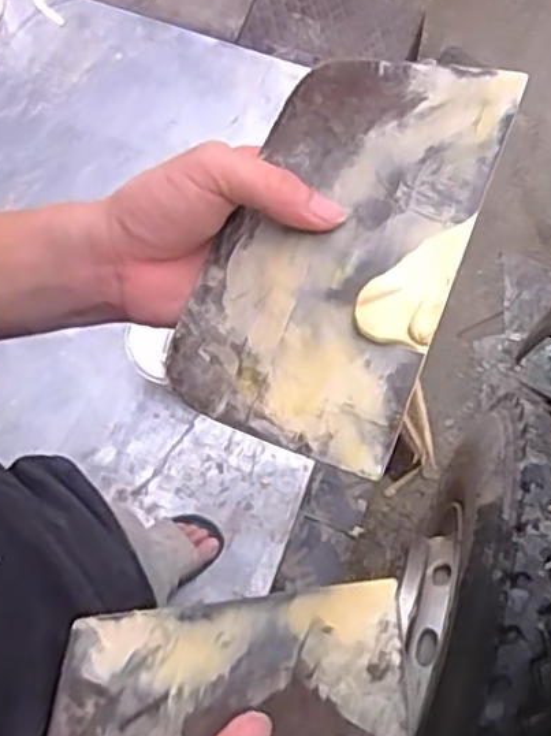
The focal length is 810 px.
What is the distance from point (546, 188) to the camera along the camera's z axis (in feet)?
7.362

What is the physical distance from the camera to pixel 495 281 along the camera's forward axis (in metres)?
2.195

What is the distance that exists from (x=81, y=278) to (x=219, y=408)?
0.088 m

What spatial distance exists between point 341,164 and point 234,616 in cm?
21.7

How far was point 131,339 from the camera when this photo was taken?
1296 millimetres

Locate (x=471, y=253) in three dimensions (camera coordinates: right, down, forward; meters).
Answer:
(0.541, -0.318, 2.185)

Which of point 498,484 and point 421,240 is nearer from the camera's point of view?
point 421,240

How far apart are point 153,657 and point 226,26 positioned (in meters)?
1.396

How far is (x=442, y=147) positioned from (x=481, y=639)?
0.957 meters

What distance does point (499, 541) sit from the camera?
3.959ft

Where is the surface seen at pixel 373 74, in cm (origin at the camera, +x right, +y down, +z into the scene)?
(4.7, -14.0, 36.9)

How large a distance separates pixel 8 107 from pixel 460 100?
139.3cm

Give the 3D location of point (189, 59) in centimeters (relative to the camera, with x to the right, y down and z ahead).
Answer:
(-17.1, -61.1, 154.9)

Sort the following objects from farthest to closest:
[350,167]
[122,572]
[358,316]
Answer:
[122,572], [350,167], [358,316]

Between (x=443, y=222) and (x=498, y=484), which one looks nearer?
(x=443, y=222)

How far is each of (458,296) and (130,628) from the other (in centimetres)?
190.4

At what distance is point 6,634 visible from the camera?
0.402 m

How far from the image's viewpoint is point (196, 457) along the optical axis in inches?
56.95

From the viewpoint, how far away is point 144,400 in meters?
1.461

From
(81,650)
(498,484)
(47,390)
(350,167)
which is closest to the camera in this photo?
(350,167)

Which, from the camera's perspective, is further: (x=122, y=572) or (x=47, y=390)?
(x=47, y=390)

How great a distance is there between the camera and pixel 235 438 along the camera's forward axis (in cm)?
146.2

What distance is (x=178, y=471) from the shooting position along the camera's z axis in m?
1.439
